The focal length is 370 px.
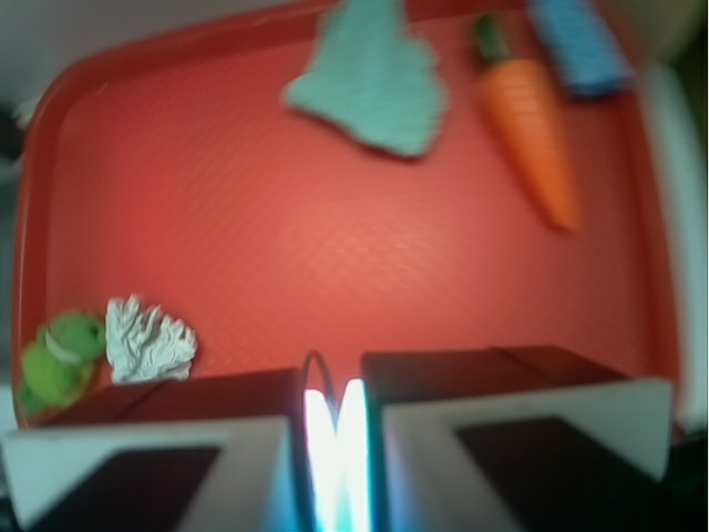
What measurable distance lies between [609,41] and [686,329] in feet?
0.520

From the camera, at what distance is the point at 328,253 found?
0.701ft

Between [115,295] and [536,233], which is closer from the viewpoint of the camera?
[536,233]

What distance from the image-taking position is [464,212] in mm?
202

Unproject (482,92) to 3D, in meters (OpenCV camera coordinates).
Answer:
(0.081, -0.100, 0.199)

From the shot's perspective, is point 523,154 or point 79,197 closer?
point 523,154

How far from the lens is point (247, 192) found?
22.8 centimetres

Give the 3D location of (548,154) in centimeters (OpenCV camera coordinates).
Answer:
(11.0, -6.1, 18.4)

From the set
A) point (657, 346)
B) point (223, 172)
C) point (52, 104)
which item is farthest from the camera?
point (52, 104)

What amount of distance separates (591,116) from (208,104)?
235 mm

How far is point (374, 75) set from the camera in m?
0.205

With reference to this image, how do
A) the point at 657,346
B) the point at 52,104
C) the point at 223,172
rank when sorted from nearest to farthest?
the point at 657,346 < the point at 223,172 < the point at 52,104

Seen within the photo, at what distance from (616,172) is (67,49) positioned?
14.94 inches

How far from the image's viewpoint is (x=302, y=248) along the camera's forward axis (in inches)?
8.54

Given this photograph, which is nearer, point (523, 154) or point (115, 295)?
point (523, 154)

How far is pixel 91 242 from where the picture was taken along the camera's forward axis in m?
0.246

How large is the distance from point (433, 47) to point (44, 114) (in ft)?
0.949

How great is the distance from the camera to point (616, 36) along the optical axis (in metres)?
0.181

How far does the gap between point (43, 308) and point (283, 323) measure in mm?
183

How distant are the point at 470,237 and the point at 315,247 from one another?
0.288 feet

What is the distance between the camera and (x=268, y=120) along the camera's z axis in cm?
23.1

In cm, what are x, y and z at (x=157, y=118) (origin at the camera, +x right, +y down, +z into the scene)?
(-12.5, -10.7, 24.8)

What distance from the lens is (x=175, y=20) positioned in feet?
0.783
